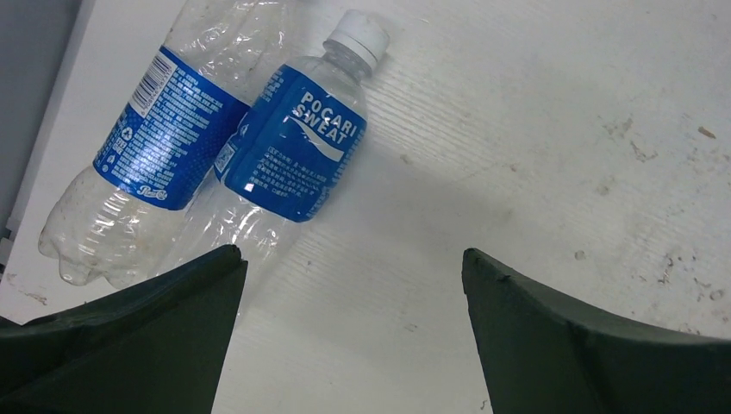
Measured from the fingertips, the label at (x=181, y=116) is 12.2 cm away.
For alignment with the bottle at (x=283, y=159), the direction of travel is left.
Ignoring sideways offset, the bottle at (x=283, y=159) is ahead of the fingertips along the tool axis by 5.9 cm.
